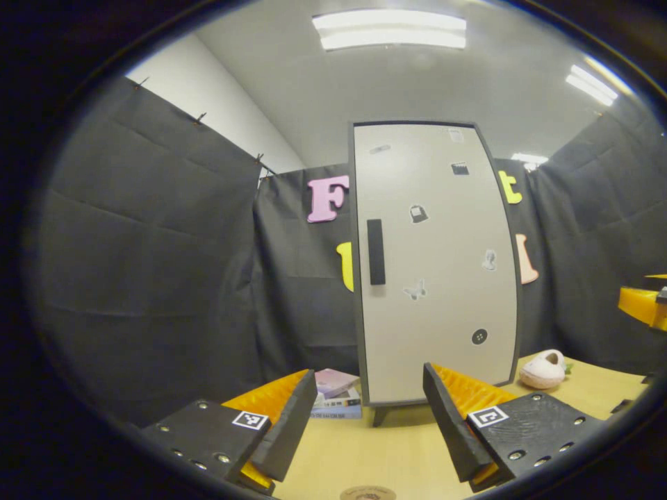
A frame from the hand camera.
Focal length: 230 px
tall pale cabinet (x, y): (x=433, y=264)
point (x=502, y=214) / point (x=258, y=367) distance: 129.2 cm
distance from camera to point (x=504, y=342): 34.6 cm
